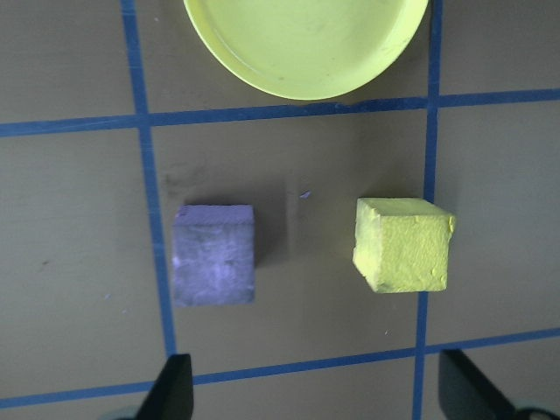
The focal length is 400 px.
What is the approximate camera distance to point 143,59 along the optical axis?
1.001 feet

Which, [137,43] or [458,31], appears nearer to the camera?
[137,43]

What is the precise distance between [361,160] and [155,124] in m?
0.172

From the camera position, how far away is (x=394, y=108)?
338 millimetres

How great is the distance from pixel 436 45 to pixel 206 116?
0.196 metres

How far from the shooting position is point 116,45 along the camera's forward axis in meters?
0.300

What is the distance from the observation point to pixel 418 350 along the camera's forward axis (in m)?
0.404

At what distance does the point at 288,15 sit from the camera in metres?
0.306

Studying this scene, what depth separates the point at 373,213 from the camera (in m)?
0.311

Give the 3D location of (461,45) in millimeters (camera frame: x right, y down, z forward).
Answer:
(146, -135, 332)

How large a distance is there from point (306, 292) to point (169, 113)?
0.642 ft

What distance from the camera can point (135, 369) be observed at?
1.213ft

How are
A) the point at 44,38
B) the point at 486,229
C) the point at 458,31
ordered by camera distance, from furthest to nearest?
1. the point at 486,229
2. the point at 458,31
3. the point at 44,38

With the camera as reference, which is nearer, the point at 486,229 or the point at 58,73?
the point at 58,73

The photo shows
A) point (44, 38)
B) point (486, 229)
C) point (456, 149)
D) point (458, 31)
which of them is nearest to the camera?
point (44, 38)

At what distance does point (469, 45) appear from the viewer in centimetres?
33.3

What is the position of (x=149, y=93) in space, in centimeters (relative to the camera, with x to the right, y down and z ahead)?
(-10.3, -9.0, 31.2)

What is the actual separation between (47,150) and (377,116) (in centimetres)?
26.4

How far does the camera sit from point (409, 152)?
350 millimetres

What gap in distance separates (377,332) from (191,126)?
258 millimetres

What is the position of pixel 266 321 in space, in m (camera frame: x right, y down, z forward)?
(-0.016, 0.104, 0.374)

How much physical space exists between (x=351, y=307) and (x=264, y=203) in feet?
0.431

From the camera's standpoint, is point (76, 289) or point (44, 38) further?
point (76, 289)
